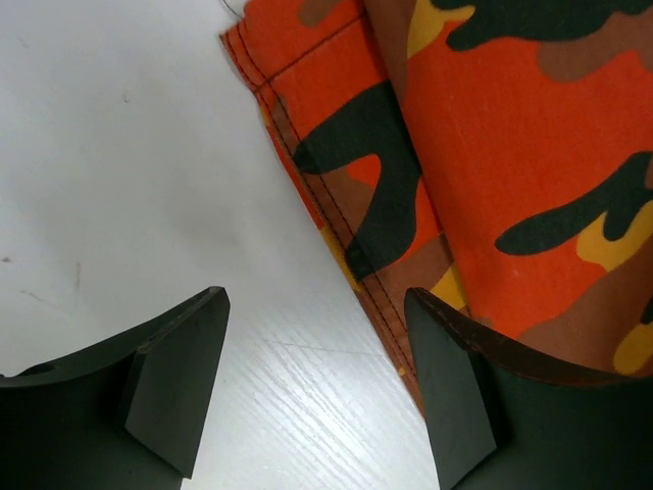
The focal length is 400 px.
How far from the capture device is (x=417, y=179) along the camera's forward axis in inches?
6.35

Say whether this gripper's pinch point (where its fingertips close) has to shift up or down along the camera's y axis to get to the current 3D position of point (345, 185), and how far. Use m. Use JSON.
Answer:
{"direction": "up", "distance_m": 0.043}

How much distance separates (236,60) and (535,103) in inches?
4.51

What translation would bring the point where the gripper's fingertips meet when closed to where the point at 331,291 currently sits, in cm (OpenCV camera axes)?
(0.7, 0.1, 2.2)

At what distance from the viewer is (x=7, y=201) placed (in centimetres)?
16.6

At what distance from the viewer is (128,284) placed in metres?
0.173

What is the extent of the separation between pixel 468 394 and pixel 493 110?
0.368ft

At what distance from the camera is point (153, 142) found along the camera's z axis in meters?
0.159

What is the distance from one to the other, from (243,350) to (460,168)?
12.0 cm

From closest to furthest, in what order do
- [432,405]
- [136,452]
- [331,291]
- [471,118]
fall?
[136,452] → [432,405] → [471,118] → [331,291]

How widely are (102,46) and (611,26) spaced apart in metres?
0.190

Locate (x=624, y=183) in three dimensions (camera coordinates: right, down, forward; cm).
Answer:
(11.7, -2.7, 15.6)

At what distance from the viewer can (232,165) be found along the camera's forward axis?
0.528ft

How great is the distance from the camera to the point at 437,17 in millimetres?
143

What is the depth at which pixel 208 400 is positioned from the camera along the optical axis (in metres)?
0.126

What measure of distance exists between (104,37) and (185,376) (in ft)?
0.435

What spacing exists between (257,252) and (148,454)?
0.310 feet

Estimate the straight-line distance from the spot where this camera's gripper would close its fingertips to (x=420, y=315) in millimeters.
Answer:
44

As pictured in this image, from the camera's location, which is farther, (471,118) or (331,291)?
(331,291)

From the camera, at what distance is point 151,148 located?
0.160 meters

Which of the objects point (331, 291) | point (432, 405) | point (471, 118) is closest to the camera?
point (432, 405)

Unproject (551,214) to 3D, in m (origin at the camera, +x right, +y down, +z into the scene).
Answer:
(0.089, -0.014, 0.158)

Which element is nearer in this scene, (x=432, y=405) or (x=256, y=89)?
(x=432, y=405)

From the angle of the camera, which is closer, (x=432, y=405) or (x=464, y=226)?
(x=432, y=405)

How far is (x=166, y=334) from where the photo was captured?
9.6 cm

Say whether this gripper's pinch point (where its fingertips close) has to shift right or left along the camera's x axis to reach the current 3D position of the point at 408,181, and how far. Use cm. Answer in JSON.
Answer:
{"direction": "right", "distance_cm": 3.8}

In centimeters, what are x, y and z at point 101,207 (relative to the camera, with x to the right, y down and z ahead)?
(-9.5, -1.8, 16.6)
